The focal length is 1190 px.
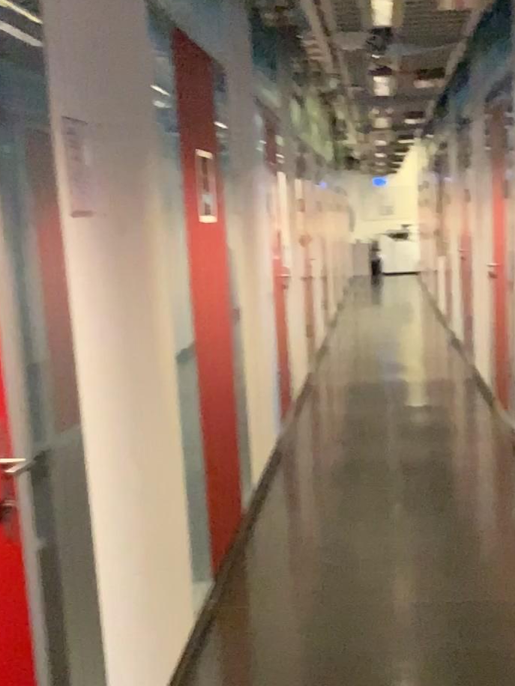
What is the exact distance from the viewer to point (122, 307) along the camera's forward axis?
3.53 metres

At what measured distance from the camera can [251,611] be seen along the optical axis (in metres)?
4.42

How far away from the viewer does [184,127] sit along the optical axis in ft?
15.3

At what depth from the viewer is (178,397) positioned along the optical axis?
4.32m

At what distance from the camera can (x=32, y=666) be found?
8.33 feet

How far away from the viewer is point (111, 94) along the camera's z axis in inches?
138

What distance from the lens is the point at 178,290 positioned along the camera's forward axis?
4.42 metres

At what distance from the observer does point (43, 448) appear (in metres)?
2.70
